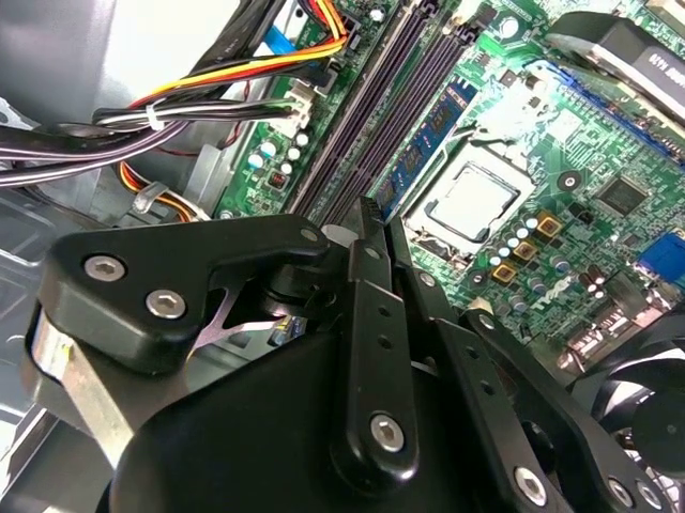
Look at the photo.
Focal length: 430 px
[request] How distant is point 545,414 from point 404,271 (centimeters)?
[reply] 5.4 cm
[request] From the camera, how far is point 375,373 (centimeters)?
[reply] 7.5 cm
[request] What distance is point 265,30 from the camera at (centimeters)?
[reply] 15.4 cm
